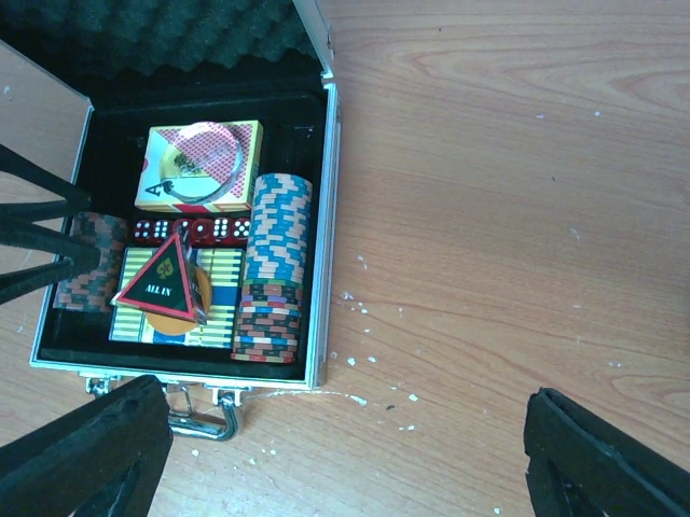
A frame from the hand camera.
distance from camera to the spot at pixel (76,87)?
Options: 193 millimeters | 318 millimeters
318 millimeters
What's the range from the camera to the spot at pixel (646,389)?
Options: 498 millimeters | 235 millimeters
235 millimeters
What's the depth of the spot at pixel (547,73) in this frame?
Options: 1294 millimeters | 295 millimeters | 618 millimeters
295 millimeters
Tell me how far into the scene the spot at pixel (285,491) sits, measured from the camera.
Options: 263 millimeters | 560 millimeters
263 millimeters
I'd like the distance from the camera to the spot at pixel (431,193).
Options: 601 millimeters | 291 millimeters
291 millimeters
